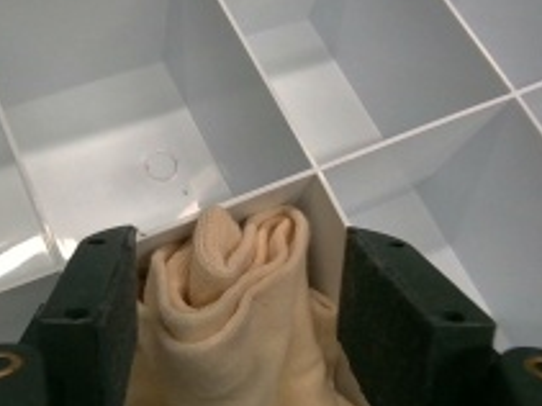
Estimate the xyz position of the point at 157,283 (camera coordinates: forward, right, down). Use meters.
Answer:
(0.114, -0.024, 0.017)

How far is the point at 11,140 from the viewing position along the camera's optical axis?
117mm

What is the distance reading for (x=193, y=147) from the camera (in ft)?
0.620

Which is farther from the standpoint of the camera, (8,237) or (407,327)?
(8,237)

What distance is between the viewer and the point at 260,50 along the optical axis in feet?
0.702

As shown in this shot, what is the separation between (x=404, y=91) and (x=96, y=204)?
0.347ft

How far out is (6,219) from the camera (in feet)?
0.532

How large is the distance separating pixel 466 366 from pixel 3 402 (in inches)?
2.18

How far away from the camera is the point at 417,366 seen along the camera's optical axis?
2.93 inches

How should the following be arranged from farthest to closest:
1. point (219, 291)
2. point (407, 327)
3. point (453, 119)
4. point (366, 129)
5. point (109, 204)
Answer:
point (366, 129) → point (109, 204) → point (453, 119) → point (219, 291) → point (407, 327)

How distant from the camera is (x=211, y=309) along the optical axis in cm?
10.6

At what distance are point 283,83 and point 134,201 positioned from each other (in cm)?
7.3

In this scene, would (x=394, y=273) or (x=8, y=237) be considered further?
(x=8, y=237)

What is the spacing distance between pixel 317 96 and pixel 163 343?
12.9cm

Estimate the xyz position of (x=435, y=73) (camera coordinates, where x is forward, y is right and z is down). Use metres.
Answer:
(0.177, 0.048, -0.038)

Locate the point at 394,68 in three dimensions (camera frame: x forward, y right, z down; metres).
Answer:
(0.193, 0.039, -0.043)

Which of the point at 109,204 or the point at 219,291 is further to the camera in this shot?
the point at 109,204

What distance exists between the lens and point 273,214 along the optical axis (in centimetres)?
13.5

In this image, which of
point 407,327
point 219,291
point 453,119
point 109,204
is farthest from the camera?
point 109,204

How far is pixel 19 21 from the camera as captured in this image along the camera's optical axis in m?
0.149

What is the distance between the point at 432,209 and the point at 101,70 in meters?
0.122

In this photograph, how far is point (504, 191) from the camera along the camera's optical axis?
0.170 meters

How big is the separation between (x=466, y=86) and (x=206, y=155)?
0.080 meters
